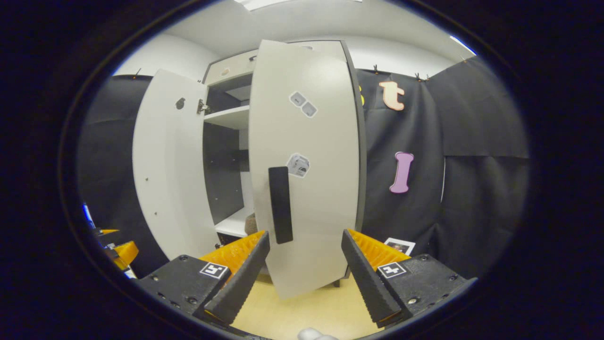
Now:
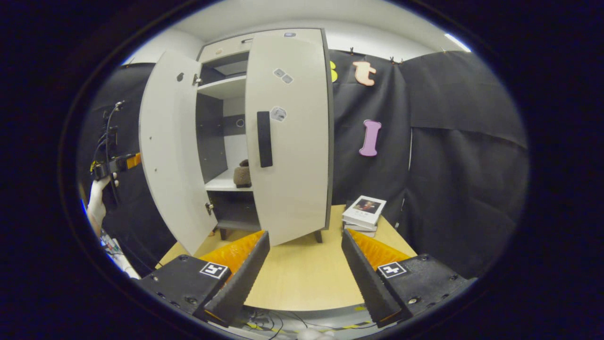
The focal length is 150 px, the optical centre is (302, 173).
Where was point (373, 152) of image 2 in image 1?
[405, 188]
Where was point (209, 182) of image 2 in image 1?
[220, 223]
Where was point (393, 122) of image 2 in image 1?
[425, 151]
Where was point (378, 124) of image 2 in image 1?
[410, 156]
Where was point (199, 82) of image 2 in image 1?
[206, 109]
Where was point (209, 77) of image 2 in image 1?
[219, 103]
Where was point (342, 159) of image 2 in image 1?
[372, 198]
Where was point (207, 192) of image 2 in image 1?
[218, 234]
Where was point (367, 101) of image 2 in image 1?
[398, 129]
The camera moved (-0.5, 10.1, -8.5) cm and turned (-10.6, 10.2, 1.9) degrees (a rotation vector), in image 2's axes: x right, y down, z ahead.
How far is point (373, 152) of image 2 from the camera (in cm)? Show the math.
In image 1: (405, 188)
Lens distortion: too large to triangulate
Depth by eye ≈ 99.1 cm
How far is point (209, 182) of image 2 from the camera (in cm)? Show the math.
In image 1: (220, 223)
Lens distortion: too large to triangulate
Depth by eye ≈ 55.0 cm
